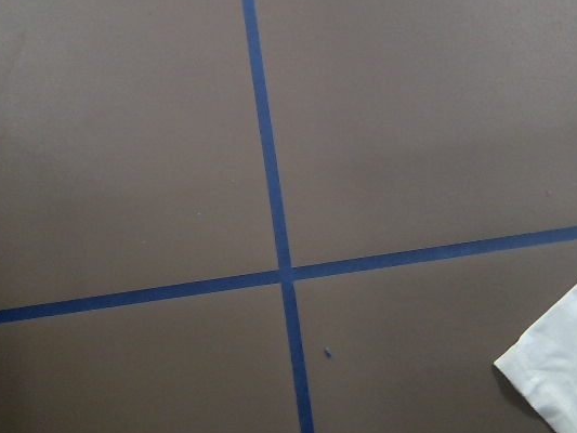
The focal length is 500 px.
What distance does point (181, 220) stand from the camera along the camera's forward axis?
0.386m

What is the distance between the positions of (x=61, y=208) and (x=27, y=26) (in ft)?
0.521

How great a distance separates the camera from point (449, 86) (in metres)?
0.399

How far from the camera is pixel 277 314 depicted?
0.372 metres

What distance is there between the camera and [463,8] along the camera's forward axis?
411mm

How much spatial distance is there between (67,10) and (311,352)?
0.341 m

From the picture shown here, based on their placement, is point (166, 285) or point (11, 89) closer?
point (166, 285)

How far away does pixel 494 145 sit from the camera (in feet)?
1.280

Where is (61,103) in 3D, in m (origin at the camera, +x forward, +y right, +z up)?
(0.406, -0.183, 0.091)

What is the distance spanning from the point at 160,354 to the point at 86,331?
2.35 inches

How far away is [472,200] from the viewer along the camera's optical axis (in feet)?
1.257

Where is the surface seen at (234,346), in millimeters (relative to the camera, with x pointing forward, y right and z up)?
(368, -40, -96)

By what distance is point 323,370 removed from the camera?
0.364 metres

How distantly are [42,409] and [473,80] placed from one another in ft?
1.351

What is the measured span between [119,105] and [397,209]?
0.769 feet

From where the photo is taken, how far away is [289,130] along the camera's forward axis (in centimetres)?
39.7

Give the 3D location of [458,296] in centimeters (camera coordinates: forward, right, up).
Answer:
(37.1, 12.5, -5.9)

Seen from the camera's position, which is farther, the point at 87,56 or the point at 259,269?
the point at 87,56

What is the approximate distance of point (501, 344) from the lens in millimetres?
364

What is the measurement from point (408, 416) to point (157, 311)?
19.9 centimetres
